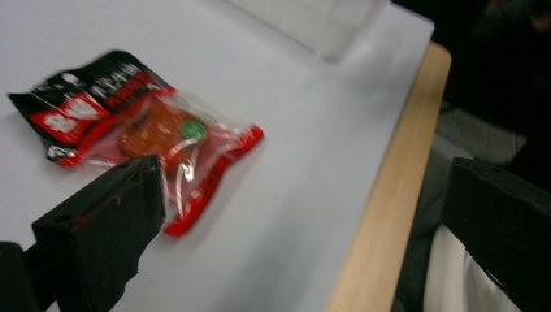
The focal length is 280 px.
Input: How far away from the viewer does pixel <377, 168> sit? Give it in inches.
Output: 10.2 inches
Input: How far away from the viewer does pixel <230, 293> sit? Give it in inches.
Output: 6.6 inches
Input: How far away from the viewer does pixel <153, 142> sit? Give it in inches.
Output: 7.5 inches
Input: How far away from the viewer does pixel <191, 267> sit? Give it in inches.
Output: 6.8 inches
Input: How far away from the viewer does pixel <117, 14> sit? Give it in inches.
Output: 12.0 inches
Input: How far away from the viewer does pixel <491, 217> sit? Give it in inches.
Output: 2.8 inches
